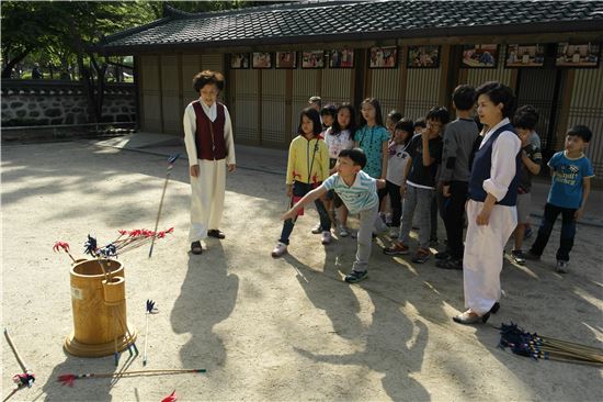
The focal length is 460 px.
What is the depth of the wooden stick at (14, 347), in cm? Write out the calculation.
Edges: (3, 328), (26, 372)
Real span ≈ 30.0 cm
Span in pixels = √((26 - 3)² + (372 - 328)²) = 50 px
Distance = focal length × real span / span in pixels = 460 × 30.0 / 50 = 276.0 cm
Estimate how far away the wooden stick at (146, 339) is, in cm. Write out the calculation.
Edges: (147, 312), (144, 366)
Real span ≈ 36.5 cm
Span in pixels = √((147 - 144)² + (366 - 312)²) = 54 px
Distance = focal length × real span / span in pixels = 460 × 36.5 / 54 = 310.9 cm
